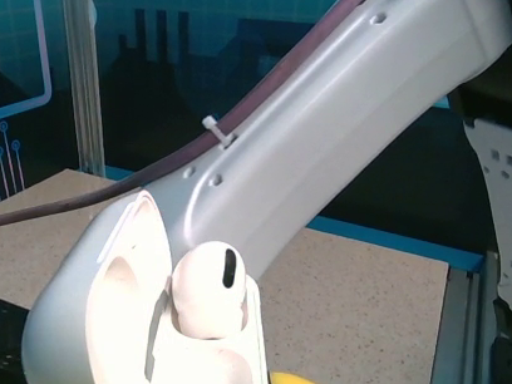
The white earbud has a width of 1.4cm.
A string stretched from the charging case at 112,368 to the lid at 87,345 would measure 0.8cm.
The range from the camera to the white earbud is 9.2cm.
